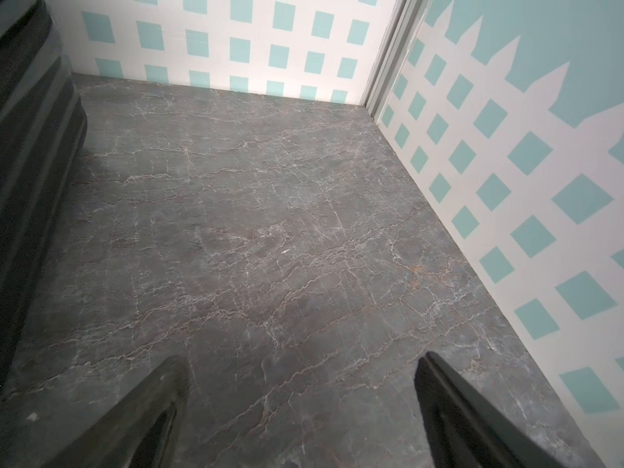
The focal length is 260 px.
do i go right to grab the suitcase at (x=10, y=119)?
no
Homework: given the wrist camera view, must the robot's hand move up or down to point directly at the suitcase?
up
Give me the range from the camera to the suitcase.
148 mm
